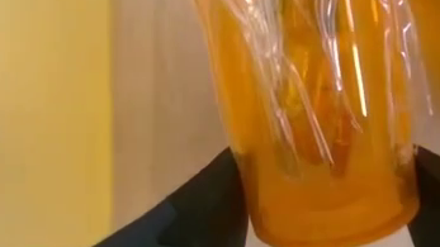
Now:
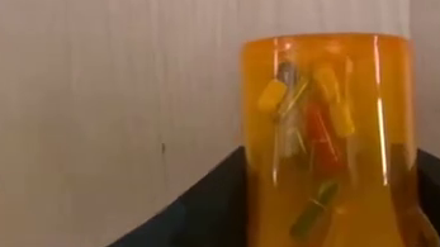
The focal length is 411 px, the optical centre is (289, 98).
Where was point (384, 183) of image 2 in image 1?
moved
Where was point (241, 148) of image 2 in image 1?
on the gripper
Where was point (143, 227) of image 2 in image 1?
on the gripper
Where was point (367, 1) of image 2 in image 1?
out of view
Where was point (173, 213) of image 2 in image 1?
on the gripper
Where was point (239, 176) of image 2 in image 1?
on the gripper
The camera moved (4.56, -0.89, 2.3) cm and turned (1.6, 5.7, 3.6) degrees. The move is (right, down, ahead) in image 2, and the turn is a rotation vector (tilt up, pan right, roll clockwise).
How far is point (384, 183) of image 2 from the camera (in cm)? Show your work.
Match in image 1: it moved, so can't triangulate
Estimated depth ~ 8.2 cm
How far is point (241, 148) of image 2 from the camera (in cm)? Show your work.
Match in image 1: it moves with the camera, so can't triangulate
Estimated depth ~ 10.2 cm
